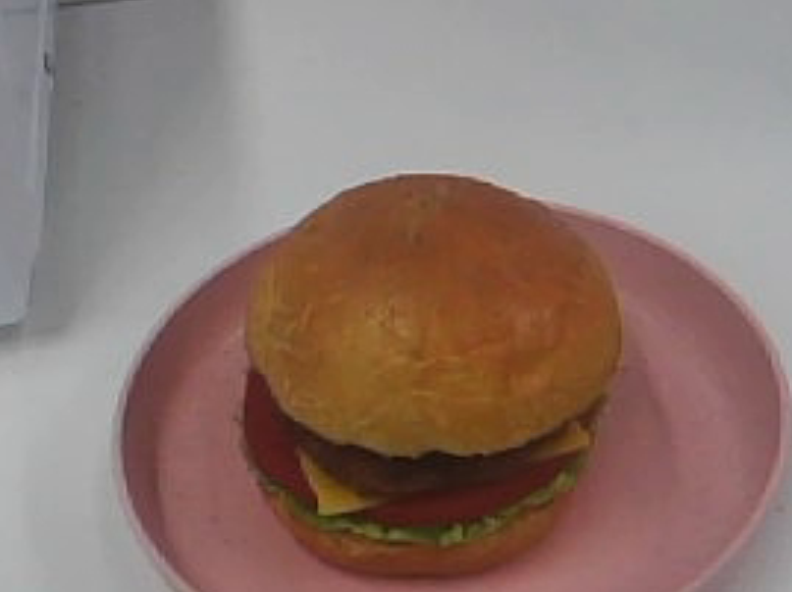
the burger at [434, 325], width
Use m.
0.099 m.
